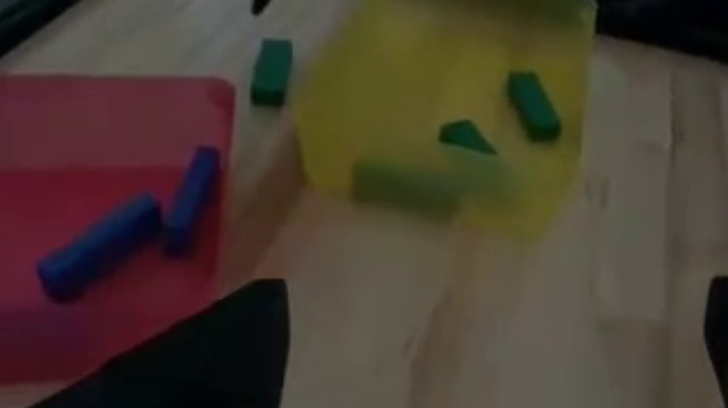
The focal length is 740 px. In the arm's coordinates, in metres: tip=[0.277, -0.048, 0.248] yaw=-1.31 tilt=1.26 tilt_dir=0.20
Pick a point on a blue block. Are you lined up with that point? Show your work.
Blue block: pixel (128, 227)
Spot straight below the gripper: below the image
Offset right in the image ≈ -0.150 m
Offset up in the image ≈ 0.243 m
Image right, in the arm's axes = (cos(yaw), sin(yaw)) = (cos(-1.31), sin(-1.31)) = (0.258, -0.966)
Image up, in the arm's axes = (-sin(yaw), cos(yaw)) = (0.966, 0.258)
Move = offset right × image right + offset up × image up = -0.150 × (0.258, -0.966) + 0.243 × (0.966, 0.258) = (0.196, 0.208) m
Goal = tip + move = (0.277, -0.048) + (0.196, 0.208) = (0.473, 0.160) m
Distance to move = √(0.196² + 0.208²) = 0.286 m
Lined up (within 0.02 m)? 0.286 ≥ 0.02, so no
